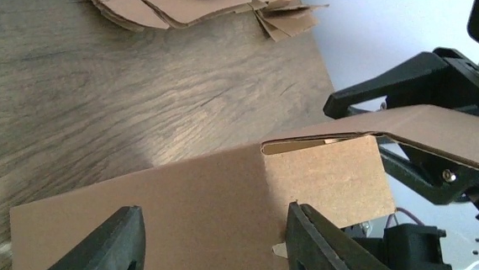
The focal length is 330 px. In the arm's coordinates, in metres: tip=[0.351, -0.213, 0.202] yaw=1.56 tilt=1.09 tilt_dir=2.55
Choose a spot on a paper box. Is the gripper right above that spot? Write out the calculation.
Paper box: pixel (214, 207)
Going straight down, the gripper lands at: (10, 235)
Offset right in the image ~ 0.021 m
Offset up in the image ~ 0.007 m
Image right, in the arm's axes = (cos(yaw), sin(yaw)) = (cos(1.56), sin(1.56)) = (0.011, 1.000)
Image up, in the arm's axes = (-sin(yaw), cos(yaw)) = (-1.000, 0.011)
Move = offset right * image right + offset up * image up = 0.021 * (0.011, 1.000) + 0.007 * (-1.000, 0.011) = (-0.007, 0.021) m
Target = tip + move = (0.351, -0.213) + (-0.007, 0.021) = (0.344, -0.192) m
Distance to move = sqrt((-0.007)**2 + 0.021**2) = 0.022 m
Lined up (within 0.02 m)? 0.022 >= 0.02, so no
